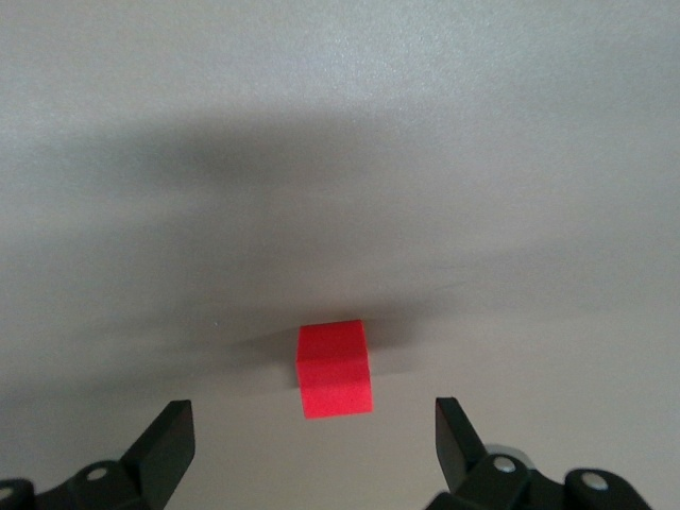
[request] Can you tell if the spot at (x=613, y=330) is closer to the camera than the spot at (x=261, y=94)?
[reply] no
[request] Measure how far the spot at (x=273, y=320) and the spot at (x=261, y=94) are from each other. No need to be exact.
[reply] 0.12 m
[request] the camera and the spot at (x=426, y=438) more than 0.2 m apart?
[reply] yes
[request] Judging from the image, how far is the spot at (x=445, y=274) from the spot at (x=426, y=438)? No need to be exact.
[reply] 0.11 m
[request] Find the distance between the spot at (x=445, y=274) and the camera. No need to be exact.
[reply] 0.22 m
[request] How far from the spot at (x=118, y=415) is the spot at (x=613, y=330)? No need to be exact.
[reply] 0.29 m
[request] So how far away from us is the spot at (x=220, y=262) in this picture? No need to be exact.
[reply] 0.21 m
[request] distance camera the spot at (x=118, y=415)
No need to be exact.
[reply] 0.24 m
